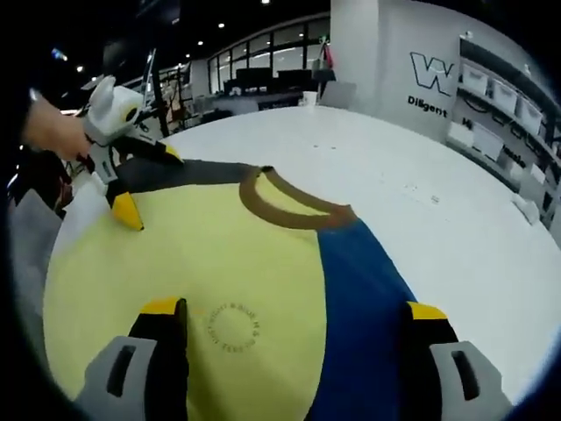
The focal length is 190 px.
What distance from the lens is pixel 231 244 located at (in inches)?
5.98

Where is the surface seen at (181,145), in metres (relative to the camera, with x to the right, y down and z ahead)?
(-0.275, -0.189, 0.383)

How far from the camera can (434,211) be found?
0.19 meters

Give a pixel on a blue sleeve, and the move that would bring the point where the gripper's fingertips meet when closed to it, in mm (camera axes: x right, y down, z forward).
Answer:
(359, 307), offset (35, 3, -19)

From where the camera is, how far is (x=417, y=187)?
0.24 metres

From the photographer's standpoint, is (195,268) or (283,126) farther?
(283,126)

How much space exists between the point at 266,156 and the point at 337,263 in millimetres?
224

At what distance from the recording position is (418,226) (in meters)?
0.17

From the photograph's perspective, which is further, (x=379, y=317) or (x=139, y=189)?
(x=139, y=189)

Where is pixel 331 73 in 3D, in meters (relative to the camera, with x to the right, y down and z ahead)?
(0.534, -1.914, 1.820)

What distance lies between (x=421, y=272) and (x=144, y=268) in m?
0.25

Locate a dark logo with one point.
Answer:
(434, 74)

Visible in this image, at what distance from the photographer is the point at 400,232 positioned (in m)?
0.17

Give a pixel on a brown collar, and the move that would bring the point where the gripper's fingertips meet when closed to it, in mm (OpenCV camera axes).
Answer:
(289, 210), offset (-12, -64, 55)

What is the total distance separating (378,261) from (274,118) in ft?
1.84

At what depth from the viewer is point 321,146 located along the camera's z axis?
0.34 m

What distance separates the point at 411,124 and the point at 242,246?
2.51 metres

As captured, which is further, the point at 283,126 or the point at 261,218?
the point at 283,126

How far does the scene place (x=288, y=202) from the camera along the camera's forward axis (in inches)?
7.60

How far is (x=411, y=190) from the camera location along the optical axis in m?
0.23
